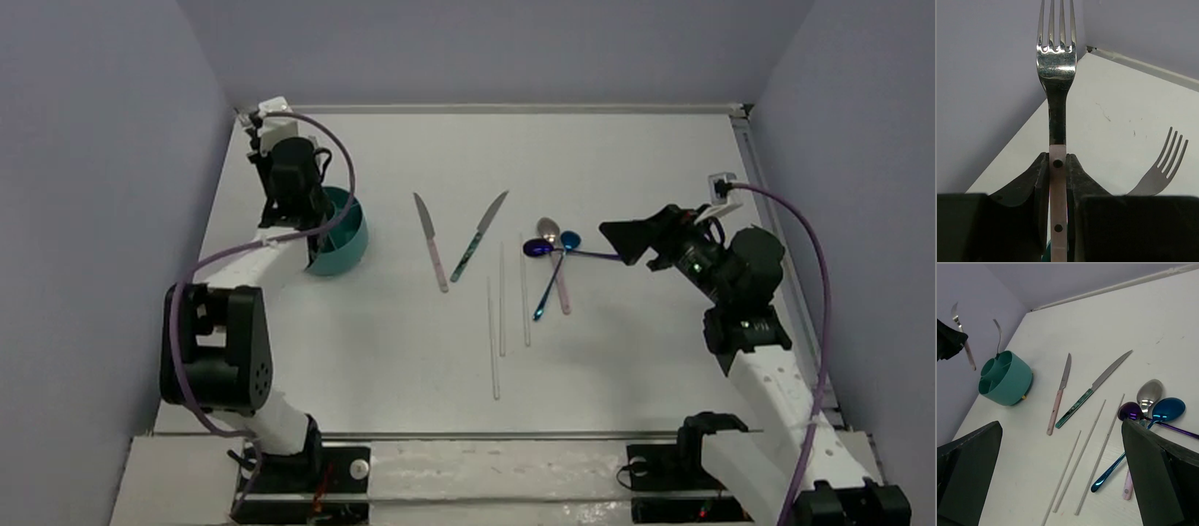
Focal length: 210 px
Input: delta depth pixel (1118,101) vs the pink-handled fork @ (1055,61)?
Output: Close to 25.9 cm.
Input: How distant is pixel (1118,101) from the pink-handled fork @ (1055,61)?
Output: I'd say 27.9 cm.
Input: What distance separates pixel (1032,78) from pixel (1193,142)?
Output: It comes to 29.4 cm.
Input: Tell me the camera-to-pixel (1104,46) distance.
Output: The camera is 47.1 cm from pixel (1104,46).
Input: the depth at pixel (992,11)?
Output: It's about 27.0 cm away.
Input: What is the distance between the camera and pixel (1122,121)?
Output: Depth: 37.3 cm.
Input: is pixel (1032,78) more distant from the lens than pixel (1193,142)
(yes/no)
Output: Yes.
